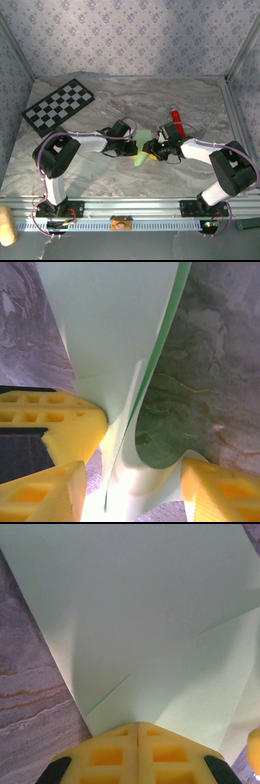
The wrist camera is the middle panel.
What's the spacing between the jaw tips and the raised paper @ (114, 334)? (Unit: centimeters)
approximately 6.1 cm

